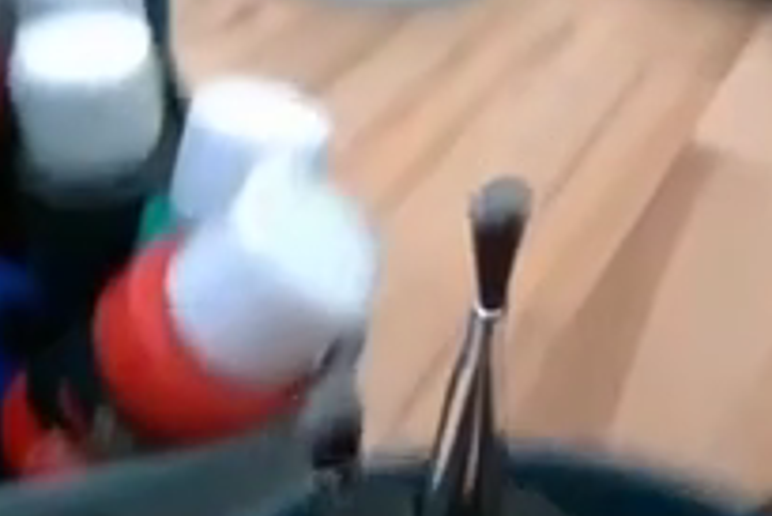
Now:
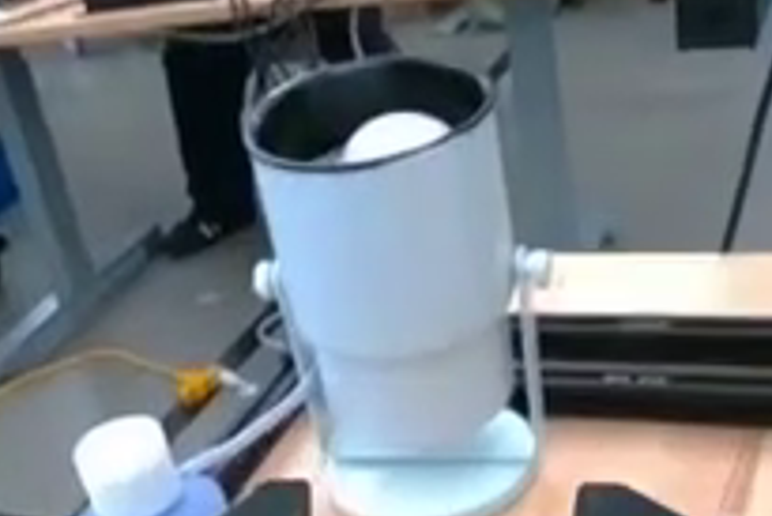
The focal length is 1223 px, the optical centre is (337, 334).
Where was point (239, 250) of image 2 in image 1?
out of view
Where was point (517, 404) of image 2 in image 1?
out of view
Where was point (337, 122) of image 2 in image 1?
out of view
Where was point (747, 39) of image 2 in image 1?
out of view
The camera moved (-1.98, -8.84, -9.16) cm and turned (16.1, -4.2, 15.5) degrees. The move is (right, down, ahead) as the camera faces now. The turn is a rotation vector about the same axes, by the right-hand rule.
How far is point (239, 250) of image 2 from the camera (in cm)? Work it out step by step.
Same point in image 1: out of view, so can't triangulate
Depth ≈ 313.2 cm
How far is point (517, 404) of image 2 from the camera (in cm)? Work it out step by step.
Same point in image 1: out of view, so can't triangulate
Depth ≈ 61.4 cm
